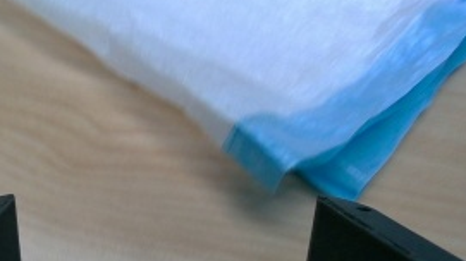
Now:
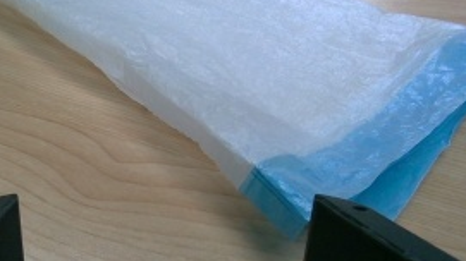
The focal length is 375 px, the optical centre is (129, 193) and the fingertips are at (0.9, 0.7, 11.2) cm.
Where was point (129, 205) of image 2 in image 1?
[117, 171]
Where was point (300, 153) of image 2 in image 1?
[281, 114]
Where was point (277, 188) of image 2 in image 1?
[257, 142]
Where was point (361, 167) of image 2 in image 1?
[341, 124]
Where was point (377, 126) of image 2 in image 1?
[359, 88]
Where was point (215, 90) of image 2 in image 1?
[199, 60]
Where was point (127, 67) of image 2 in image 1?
[112, 42]
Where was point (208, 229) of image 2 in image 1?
[194, 189]
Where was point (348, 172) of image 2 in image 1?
[328, 128]
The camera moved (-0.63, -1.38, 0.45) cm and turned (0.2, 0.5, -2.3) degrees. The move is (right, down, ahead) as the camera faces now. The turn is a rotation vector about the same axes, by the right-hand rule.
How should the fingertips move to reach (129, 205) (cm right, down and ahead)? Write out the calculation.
In image 1: (117, 171)
Lens distortion: small
Without the rotation = (117, 171) rotated by (-0.2, -0.5, 2.3) degrees = (115, 172)
Shift in y = 172 - 205 = -33 px
Pixels from centre = 172 - 193 = -21 px
Depth = (focal length · move down - pixels from centre · move ahead) / shift = (375 · (-1.38) - (-21) · 0.45) / (-33) = (-517.5 - (-9.45)) / (-33) = -508.05 / (-33) = 15.4 cm
Right of the camera = (x - centre x) · depth / focal length = (129 - 129) · 15.4 / 375 = 0.0 cm
Down from the camera = (y - centre y) · depth / focal length = (205 - 193) · 15.4 / 375 = 0.5 cm
Offset = (right, down, depth) - fingertips = (0.0, 0.5, 15.4) - (0.9, 0.7, 11.2) = (-0.9, -0.2, 4.2) cm
Would the fingertips close on that exact spot? no
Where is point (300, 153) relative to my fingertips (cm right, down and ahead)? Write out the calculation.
In image 1: (281, 114)
Lens distortion: small
Without the rotation = (281, 114) rotated by (-0.2, -0.5, 2.3) degrees = (280, 122)
Shift in y = 122 - 153 = -31 px
Pixels from centre = 122 - 193 = -71 px
Depth = (focal length · move down - pixels from centre · move ahead) / shift = (375 · (-1.38) - (-71) · 0.45) / (-31) = (-517.5 - (-31.95)) / (-31) = -485.55 / (-31) = 15.7 cm
Right of the camera = (x - centre x) · depth / focal length = (300 - 129) · 15.7 / 375 = 7.2 cm
Down from the camera = (y - centre y) · depth / focal length = (153 - 193) · 15.7 / 375 = -1.7 cm
Offset = (right, down, depth) - fingertips = (7.2, -1.7, 15.7) - (0.9, 0.7, 11.2) = (6.3, -2.4, 4.5) cm
Would the fingertips close on that exact spot? no
